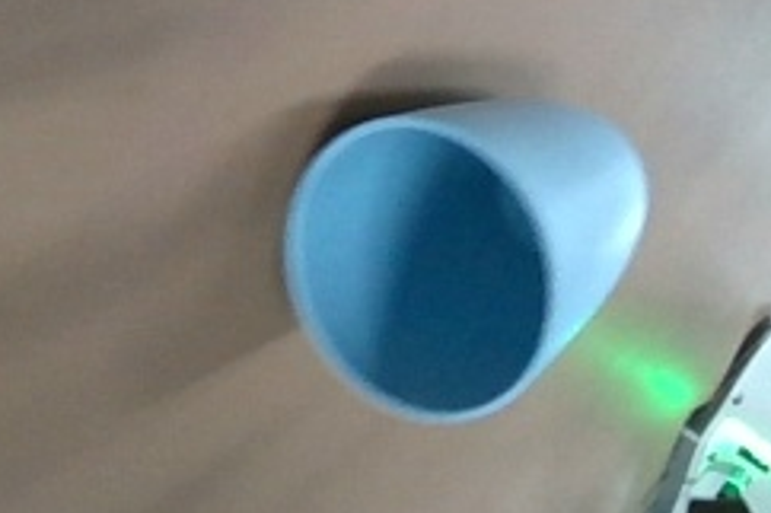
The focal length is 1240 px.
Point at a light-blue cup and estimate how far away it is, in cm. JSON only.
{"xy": [457, 243], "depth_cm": 37.3}
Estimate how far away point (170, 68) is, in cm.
26.2
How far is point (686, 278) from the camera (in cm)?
72.2
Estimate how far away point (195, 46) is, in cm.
26.6
